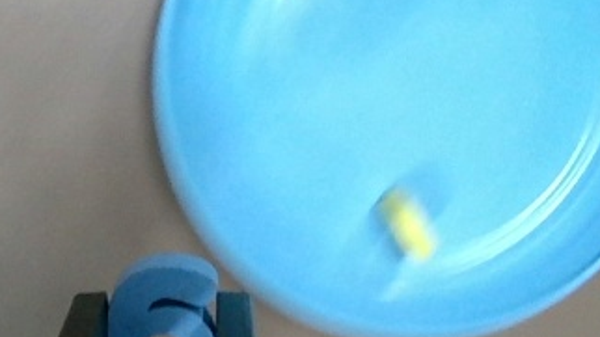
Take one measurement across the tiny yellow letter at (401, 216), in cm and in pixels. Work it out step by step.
Actual size ~ 2.9 cm
Edges: (387, 191), (426, 259)
Apparent size = sqrt((426 - 387)**2 + (259 - 191)**2) = 78 px
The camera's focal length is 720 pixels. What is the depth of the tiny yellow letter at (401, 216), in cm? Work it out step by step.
Depth = focal length * actual size / apparent size = 720 * 2.9 / 78 = 26.8 cm
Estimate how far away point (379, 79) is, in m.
0.272
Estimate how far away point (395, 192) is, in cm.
27.7
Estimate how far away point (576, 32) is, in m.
0.276
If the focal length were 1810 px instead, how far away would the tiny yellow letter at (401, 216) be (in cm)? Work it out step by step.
Depth = focal length * actual size / apparent size = 1810 * 2.9 / 78 = 67.3 cm
